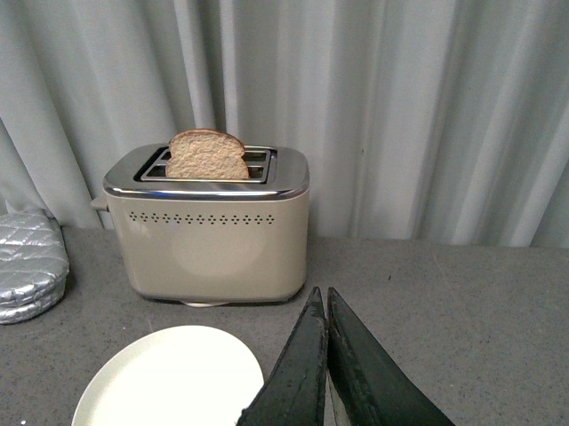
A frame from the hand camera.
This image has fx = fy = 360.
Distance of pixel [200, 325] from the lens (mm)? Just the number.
465
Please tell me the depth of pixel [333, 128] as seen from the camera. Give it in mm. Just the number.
560
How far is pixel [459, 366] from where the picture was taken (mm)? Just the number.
409
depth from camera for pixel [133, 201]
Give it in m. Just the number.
0.402
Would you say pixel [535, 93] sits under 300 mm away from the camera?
no
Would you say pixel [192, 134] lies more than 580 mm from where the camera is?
no
